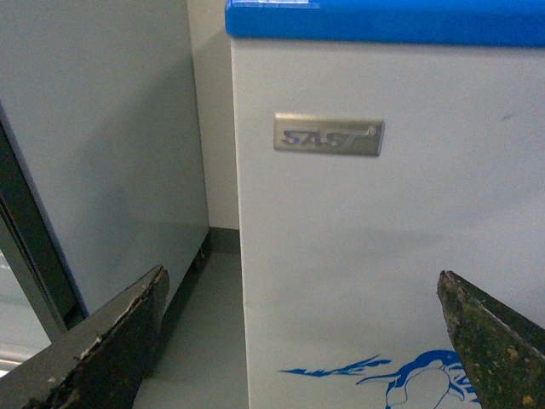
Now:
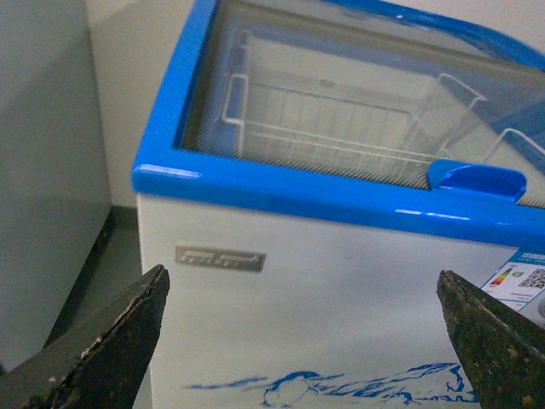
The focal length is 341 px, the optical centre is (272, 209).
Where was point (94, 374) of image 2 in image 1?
on the gripper
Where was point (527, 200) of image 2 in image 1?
out of view
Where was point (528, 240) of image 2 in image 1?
out of view
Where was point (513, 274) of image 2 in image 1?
out of view
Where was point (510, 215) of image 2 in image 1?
out of view
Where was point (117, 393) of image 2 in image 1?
on the gripper
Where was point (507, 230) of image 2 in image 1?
out of view
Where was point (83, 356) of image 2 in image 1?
on the gripper
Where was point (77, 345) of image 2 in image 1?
on the gripper
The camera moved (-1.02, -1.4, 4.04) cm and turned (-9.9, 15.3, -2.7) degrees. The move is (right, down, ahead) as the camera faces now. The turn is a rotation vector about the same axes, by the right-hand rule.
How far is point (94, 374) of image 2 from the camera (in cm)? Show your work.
In image 1: it moves with the camera, so can't triangulate
Depth by eye: about 6.5 cm
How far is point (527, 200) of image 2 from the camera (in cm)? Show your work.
In image 1: out of view, so can't triangulate
Depth by eye: about 30.1 cm
